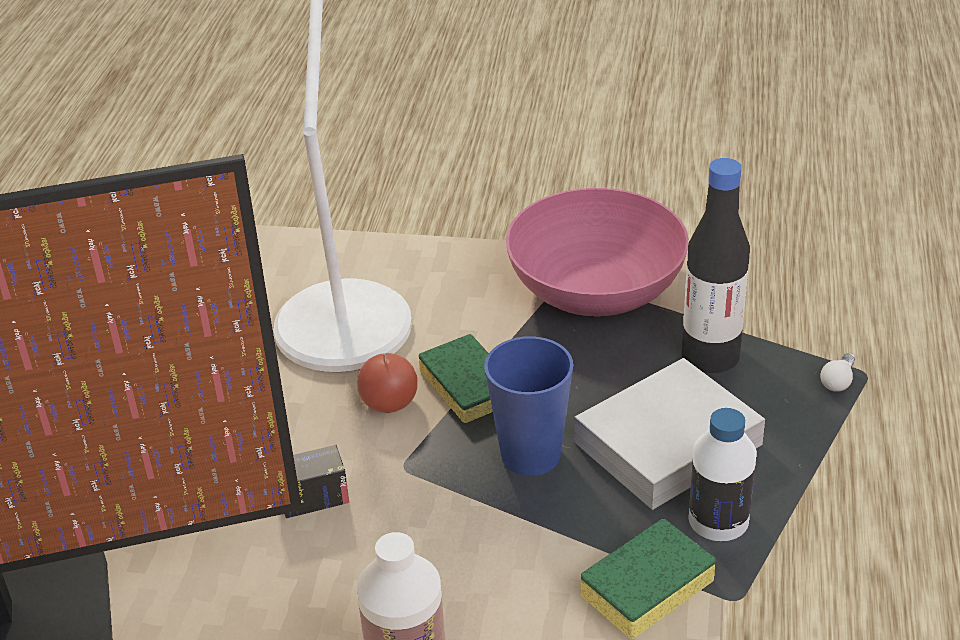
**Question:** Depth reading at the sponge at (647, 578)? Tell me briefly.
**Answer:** Somewhere near 125 cm.

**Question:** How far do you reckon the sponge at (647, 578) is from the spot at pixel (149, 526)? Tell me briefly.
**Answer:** Looks like 42 cm.

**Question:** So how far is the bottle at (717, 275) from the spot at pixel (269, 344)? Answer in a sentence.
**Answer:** I get 49 cm.

